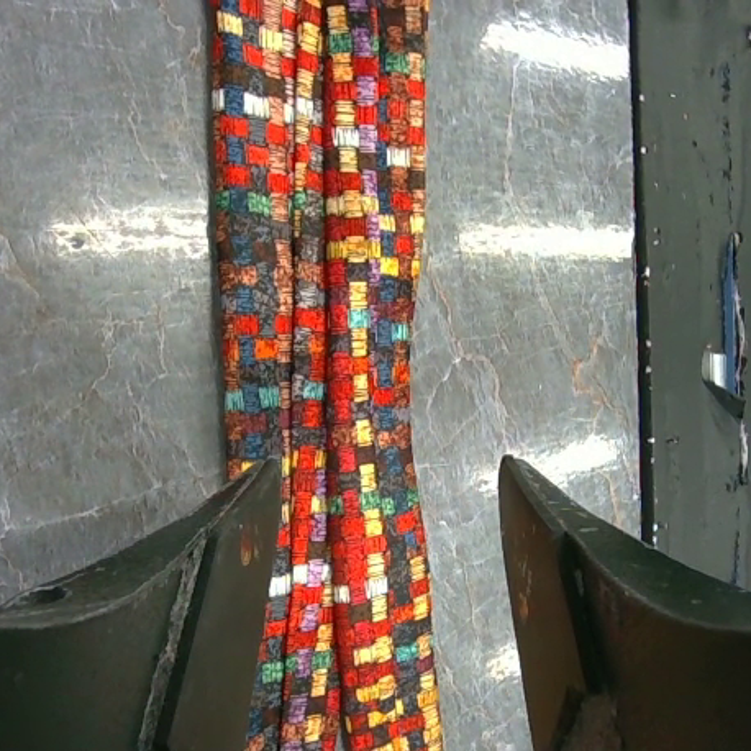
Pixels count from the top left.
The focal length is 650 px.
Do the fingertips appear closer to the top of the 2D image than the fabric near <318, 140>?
No.
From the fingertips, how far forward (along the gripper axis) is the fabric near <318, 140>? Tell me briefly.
The approach depth from the fingertips to the fabric near <318, 140> is about 10.6 centimetres.
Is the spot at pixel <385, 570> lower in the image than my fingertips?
Yes.
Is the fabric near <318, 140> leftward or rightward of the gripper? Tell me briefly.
The lateral correction needed for the fabric near <318, 140> is to the left.
